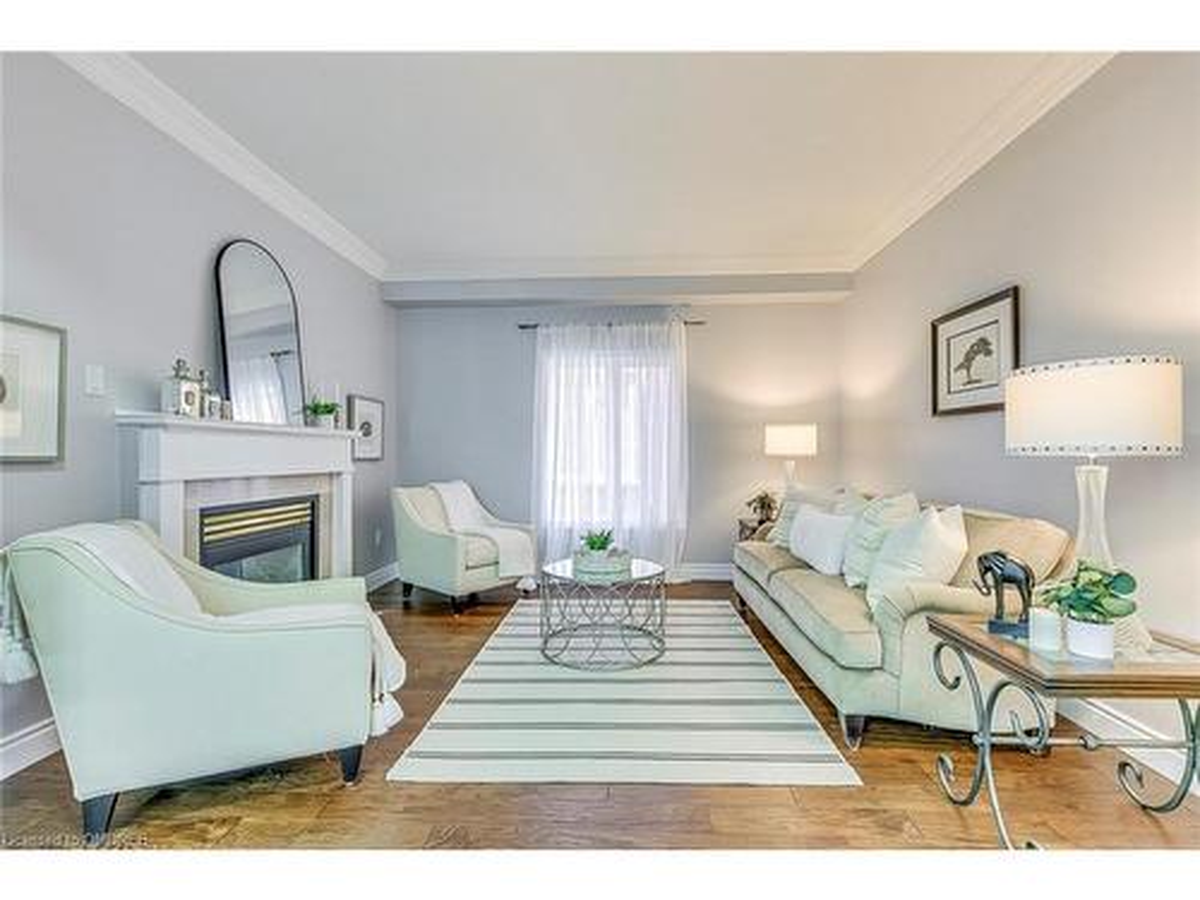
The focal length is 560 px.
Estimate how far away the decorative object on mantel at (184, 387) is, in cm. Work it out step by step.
Edges: (181, 358), (181, 416)
True size ≈ 24.0 cm
Size in pixels = 416 − 358 = 58 px
Distance = focal length × true size ÷ size in pixels = 560 × 24.0 ÷ 58 = 231.7 cm
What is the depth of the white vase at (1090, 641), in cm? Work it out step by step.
Edges: (1066, 639), (1115, 639)
True size ≈ 11.7 cm
Size in pixels = 1115 − 1066 = 49 px
Distance = focal length × true size ÷ size in pixels = 560 × 11.7 ÷ 49 = 133.7 cm
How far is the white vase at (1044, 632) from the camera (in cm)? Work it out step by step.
Edges: (1046, 607), (1046, 652)
True size ≈ 11.3 cm
Size in pixels = 652 − 607 = 45 px
Distance = focal length × true size ÷ size in pixels = 560 × 11.3 ÷ 45 = 140.6 cm
